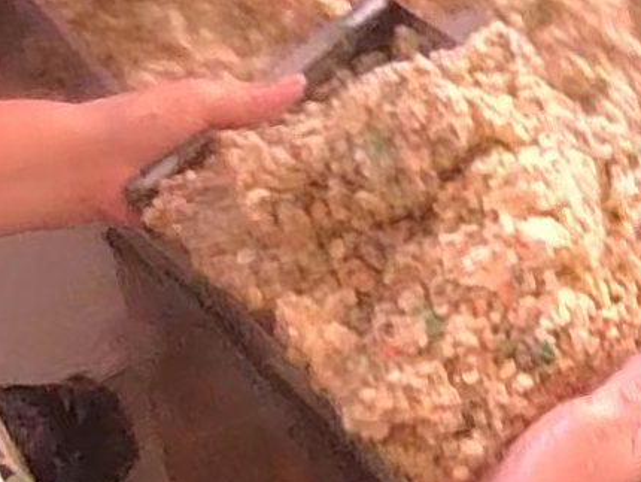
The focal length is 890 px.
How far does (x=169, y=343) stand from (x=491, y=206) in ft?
3.014

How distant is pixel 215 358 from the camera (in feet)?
4.139

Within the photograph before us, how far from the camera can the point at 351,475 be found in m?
1.244

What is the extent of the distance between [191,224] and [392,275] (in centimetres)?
10.8

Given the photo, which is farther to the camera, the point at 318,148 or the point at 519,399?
the point at 318,148

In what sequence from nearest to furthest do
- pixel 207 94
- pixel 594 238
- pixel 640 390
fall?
pixel 640 390 → pixel 594 238 → pixel 207 94

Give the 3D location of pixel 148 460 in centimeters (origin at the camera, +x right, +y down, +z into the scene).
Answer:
(-23.8, 30.6, 126.0)

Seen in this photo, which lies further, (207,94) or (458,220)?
(207,94)

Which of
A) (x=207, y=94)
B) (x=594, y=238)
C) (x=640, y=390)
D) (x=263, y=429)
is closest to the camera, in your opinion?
(x=640, y=390)

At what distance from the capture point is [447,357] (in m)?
0.404

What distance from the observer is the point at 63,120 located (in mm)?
480

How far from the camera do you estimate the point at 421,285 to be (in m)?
0.422

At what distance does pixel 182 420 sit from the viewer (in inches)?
49.74

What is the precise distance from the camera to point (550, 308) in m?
0.395

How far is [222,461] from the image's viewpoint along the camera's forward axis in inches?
49.66

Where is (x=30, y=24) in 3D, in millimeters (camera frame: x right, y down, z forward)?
(-309, -231, 1001)

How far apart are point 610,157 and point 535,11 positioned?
29.4cm

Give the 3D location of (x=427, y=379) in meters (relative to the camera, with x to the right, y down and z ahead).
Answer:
(0.047, 0.061, 0.387)

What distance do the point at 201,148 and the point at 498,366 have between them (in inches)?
7.91

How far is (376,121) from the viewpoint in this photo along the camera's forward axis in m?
0.419

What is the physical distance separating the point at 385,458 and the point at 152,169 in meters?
0.201

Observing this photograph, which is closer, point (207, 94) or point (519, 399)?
point (519, 399)
